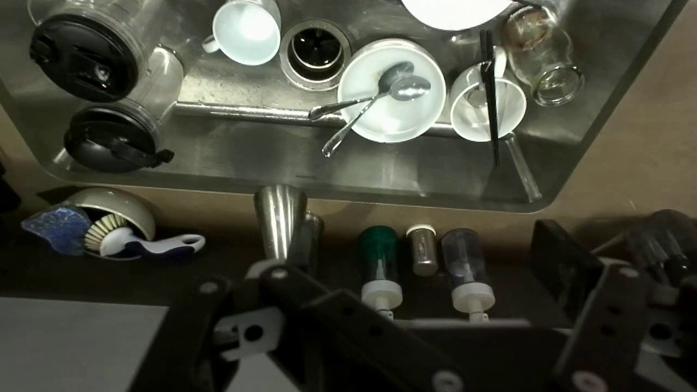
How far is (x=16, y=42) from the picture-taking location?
0.48 m

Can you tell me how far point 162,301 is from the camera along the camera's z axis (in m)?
0.62

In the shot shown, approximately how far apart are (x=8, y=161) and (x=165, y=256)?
0.24 m

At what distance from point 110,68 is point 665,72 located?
600mm

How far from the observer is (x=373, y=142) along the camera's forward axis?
697mm

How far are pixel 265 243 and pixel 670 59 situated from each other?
0.47m

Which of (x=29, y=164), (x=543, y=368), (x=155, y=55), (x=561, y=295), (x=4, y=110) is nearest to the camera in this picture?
(x=543, y=368)

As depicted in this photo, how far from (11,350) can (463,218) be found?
68.1cm

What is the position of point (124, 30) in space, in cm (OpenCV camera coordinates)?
(-24.0, -17.6, 42.4)

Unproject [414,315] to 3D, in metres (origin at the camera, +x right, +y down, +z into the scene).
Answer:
(0.102, 0.191, 0.644)

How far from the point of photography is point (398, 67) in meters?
0.61

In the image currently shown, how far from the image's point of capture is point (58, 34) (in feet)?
1.29

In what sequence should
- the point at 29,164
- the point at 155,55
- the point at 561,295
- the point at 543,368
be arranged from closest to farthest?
the point at 543,368 → the point at 561,295 → the point at 29,164 → the point at 155,55

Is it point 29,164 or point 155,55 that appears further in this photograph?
point 155,55

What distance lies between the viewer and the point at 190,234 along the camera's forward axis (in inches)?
24.42

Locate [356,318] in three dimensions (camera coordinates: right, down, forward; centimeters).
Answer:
(0.1, 2.7, 8.9)

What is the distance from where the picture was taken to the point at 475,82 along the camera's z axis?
589 millimetres

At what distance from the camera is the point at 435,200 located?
0.61 m

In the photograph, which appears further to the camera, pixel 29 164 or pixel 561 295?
pixel 29 164

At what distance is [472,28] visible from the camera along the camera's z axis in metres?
0.59

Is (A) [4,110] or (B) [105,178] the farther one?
(B) [105,178]

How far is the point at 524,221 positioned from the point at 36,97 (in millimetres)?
702

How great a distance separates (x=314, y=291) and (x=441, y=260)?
0.57m
